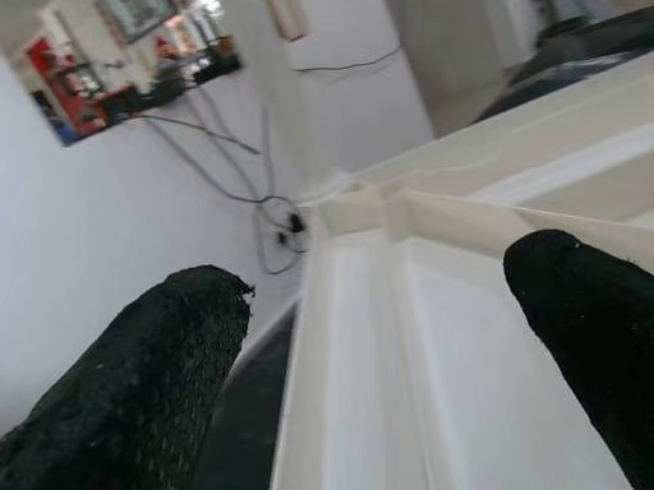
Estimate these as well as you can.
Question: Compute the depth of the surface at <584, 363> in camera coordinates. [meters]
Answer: I'd estimate 0.079 m.

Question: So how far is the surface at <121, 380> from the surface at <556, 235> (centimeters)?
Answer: My estimate is 7.4 cm.

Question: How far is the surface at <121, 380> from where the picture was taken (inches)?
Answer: The surface at <121, 380> sits about 2.5 in away.

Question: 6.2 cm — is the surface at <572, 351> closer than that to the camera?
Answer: No

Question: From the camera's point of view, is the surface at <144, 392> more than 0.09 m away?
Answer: No

